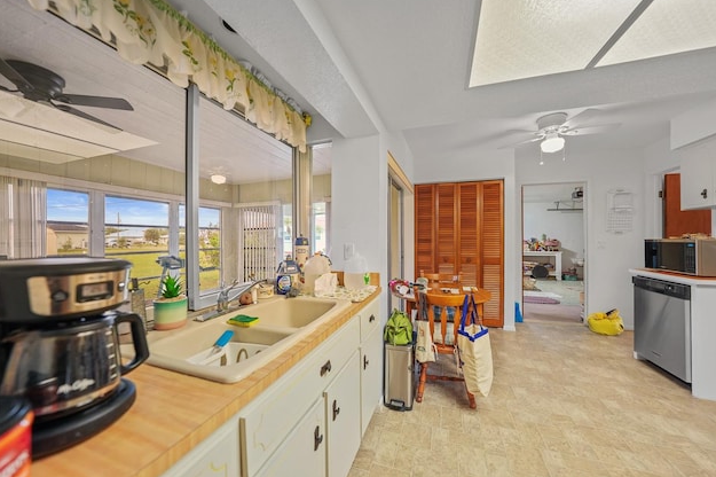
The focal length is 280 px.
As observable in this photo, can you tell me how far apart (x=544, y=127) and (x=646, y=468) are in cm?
266

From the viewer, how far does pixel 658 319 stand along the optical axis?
250 centimetres

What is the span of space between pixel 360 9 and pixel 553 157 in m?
3.93

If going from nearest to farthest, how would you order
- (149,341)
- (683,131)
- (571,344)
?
1. (149,341)
2. (683,131)
3. (571,344)

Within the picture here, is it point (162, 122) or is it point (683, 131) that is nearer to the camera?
point (162, 122)

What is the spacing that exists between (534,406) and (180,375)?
92.5 inches

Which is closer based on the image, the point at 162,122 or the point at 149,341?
the point at 149,341

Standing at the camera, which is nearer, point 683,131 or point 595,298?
point 683,131

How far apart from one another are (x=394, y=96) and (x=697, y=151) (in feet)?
9.71

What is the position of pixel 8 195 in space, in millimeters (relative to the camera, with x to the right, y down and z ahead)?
(-1093, -135, 869)

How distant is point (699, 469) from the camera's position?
1480 millimetres

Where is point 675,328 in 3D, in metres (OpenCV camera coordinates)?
(2.70, 0.76, 2.33)

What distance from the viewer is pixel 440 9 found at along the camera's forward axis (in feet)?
3.59

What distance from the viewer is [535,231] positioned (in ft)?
27.7

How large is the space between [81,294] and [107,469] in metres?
0.31

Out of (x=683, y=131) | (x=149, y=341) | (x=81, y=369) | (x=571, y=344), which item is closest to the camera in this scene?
(x=81, y=369)

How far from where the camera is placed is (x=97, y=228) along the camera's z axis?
3.82ft

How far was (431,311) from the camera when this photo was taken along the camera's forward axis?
7.13 ft

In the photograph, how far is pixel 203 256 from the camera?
5.25ft

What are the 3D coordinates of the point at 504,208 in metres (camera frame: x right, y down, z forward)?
(1.98, -0.41, 3.71)

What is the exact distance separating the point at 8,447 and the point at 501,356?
10.9ft

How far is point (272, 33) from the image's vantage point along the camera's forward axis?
106 centimetres

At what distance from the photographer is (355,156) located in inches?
84.0
